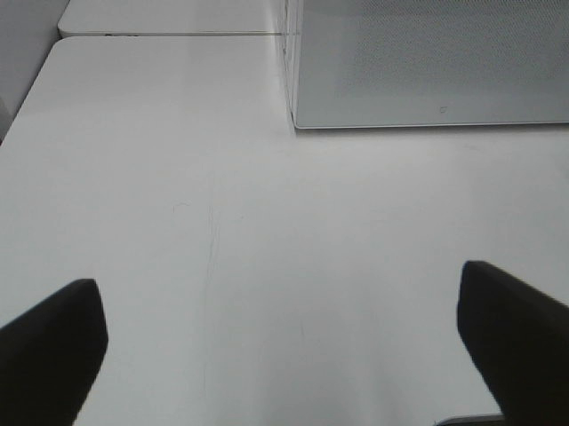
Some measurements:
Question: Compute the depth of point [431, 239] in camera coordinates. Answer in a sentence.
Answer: From where the picture was taken, point [431, 239] is about 0.444 meters away.

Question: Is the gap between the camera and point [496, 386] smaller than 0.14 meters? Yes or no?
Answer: yes

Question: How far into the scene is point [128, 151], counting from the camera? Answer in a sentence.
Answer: Point [128, 151] sits 0.521 meters from the camera.

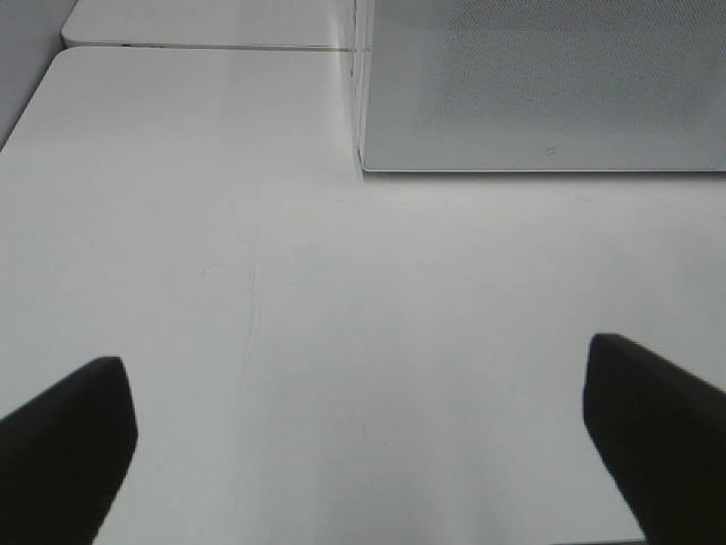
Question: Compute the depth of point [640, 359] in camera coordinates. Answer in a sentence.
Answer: From where the picture was taken, point [640, 359] is about 0.105 meters away.

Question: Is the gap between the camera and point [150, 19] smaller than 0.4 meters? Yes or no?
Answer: no

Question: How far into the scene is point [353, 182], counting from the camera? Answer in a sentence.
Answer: Point [353, 182] sits 0.544 meters from the camera.

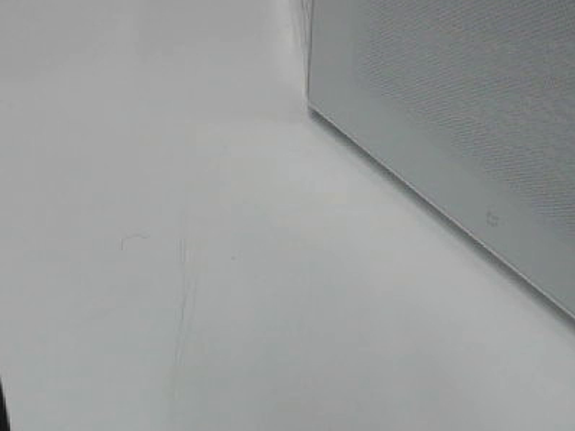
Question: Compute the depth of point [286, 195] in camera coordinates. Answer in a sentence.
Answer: From where the picture was taken, point [286, 195] is about 0.495 meters away.

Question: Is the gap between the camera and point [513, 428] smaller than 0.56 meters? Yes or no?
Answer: yes

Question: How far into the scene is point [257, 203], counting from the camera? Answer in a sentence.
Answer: Point [257, 203] sits 0.490 meters from the camera.

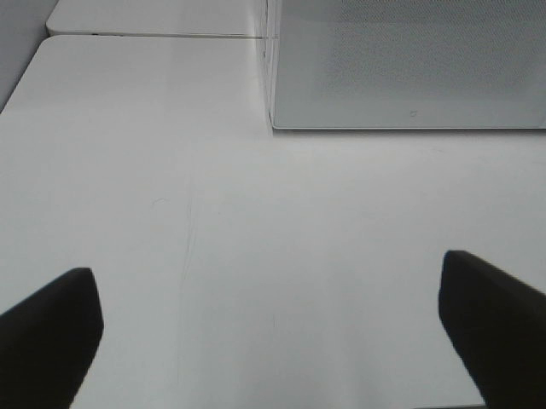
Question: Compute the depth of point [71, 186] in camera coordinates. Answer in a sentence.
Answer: From where the picture was taken, point [71, 186] is about 0.474 meters away.

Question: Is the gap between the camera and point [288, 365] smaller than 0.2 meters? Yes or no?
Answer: no

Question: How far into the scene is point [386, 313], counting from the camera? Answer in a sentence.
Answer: Point [386, 313] sits 0.390 meters from the camera.

